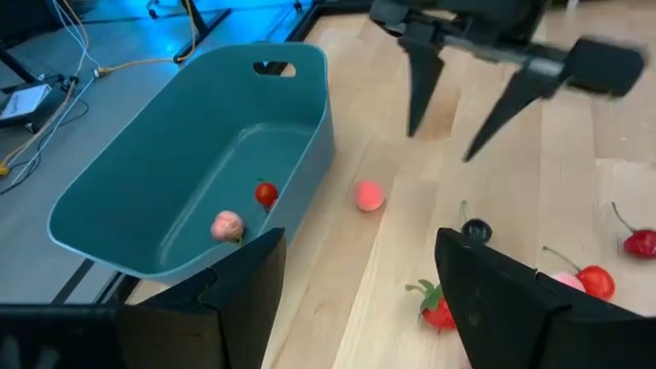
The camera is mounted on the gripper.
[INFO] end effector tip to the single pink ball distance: 23.4 cm
